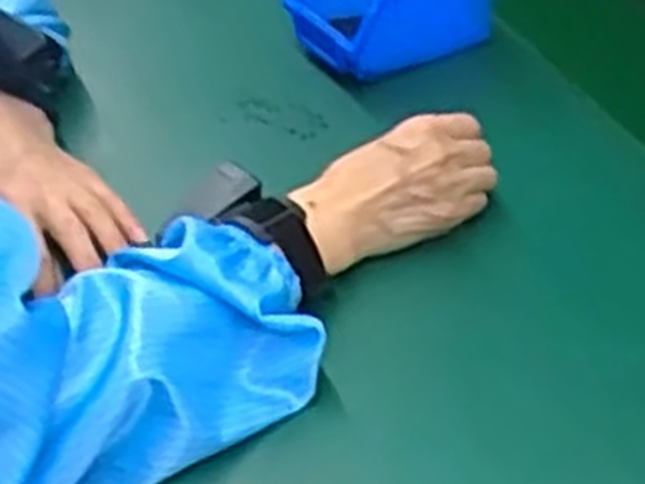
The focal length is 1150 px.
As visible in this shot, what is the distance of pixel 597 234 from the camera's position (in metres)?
0.686

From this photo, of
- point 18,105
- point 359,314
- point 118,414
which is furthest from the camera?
point 18,105

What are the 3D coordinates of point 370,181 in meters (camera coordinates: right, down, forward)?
(0.029, -0.034, 0.652)

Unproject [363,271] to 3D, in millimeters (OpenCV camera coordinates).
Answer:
(25, 17, 670)

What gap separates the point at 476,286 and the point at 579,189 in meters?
0.117

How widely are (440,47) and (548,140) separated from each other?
0.111m

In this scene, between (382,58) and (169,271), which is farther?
(382,58)

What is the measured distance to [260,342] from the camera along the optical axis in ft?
1.925

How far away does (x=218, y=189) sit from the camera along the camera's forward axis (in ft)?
2.180

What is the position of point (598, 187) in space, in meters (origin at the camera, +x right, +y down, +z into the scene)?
(0.177, -0.035, 0.720)

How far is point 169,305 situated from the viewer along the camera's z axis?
1.875ft

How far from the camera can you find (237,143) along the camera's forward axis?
783 mm

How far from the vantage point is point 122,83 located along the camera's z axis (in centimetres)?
120.8

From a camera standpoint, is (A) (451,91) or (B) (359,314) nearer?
(B) (359,314)

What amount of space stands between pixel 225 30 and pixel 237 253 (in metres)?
0.642

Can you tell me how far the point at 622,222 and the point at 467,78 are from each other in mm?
169

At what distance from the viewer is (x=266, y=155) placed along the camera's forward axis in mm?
777

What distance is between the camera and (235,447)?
22.47 inches

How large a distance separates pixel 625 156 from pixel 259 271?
280 millimetres

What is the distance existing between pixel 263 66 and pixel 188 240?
645 mm

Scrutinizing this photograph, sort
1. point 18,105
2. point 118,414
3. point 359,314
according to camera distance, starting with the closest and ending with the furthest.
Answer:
point 118,414, point 359,314, point 18,105

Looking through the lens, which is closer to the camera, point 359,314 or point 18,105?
point 359,314

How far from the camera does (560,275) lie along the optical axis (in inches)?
25.84
